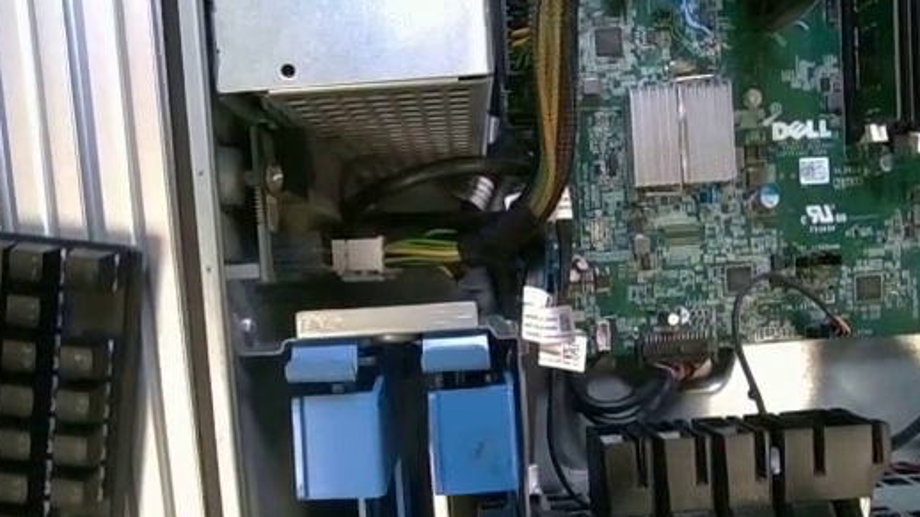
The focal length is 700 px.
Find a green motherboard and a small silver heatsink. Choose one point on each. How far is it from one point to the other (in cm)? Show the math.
Green motherboard: at (912, 244), depth: about 31.0 cm
Small silver heatsink: at (682, 143), depth: about 29.8 cm
Gap in the image plane: about 11.5 cm
Depth gap = 31.0 - 29.8 = 1.2 cm
Distance = sqrt(gap in the image plane^2 + depth gap^2) = sqrt(11.5^2 + 1.2^2) = 11.6 cm
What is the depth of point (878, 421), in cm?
23.9
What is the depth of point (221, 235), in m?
0.161
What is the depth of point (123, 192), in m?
0.330
